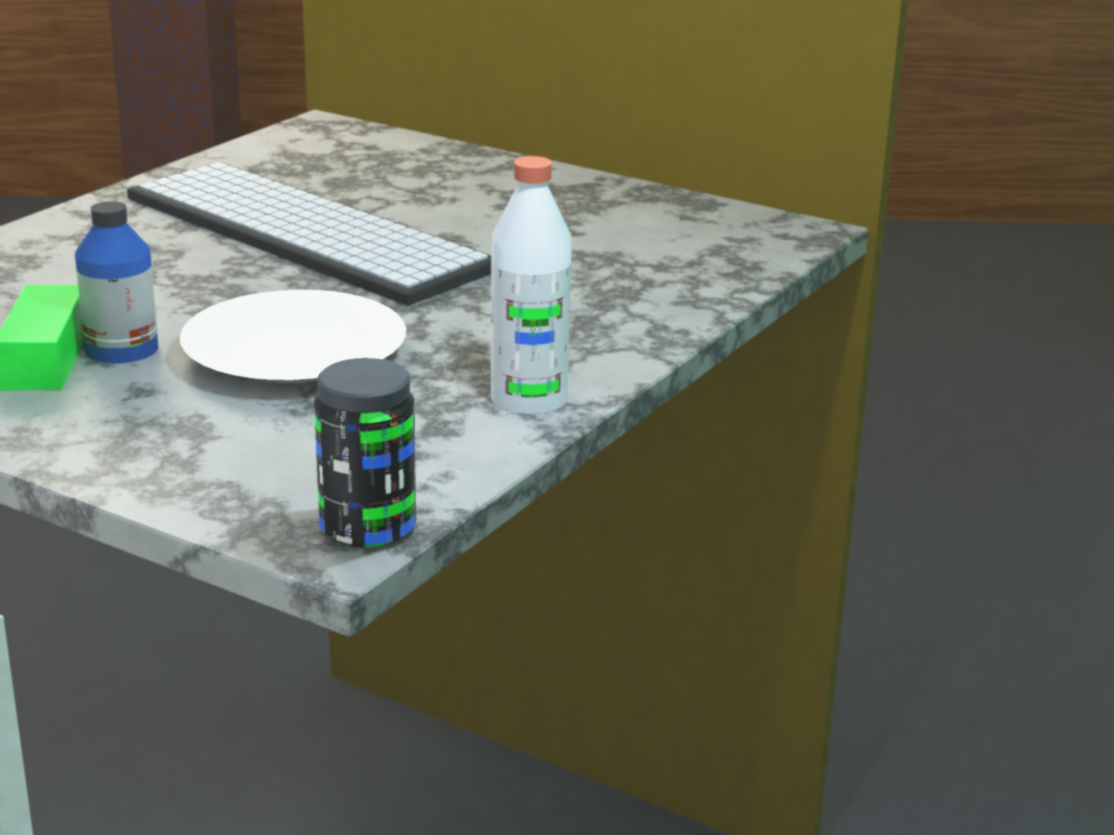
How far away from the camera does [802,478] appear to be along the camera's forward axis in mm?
2093

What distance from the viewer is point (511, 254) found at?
57.06 inches

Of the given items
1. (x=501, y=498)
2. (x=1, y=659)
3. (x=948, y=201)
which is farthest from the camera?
(x=948, y=201)

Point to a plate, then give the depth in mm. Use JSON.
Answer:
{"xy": [291, 334], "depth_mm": 1635}

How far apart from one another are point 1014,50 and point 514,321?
10.372 feet

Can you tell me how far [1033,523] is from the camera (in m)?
3.125

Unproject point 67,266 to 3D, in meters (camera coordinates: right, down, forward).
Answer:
(-0.484, -0.149, 1.783)

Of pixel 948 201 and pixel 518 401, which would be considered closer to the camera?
pixel 518 401

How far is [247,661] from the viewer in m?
2.698

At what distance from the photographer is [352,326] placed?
1.644 meters

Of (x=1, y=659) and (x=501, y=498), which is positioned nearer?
(x=1, y=659)

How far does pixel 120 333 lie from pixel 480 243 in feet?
1.429

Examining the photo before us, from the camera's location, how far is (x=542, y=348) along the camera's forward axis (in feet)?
4.866

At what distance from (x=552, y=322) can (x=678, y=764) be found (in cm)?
104.7

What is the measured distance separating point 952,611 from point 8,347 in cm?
177.3

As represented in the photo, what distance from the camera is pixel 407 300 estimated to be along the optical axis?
5.598ft

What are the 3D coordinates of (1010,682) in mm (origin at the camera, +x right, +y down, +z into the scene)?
(676, 395, 2689)

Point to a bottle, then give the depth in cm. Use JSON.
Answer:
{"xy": [115, 289], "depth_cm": 155.0}

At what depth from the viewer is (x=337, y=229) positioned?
184.6cm
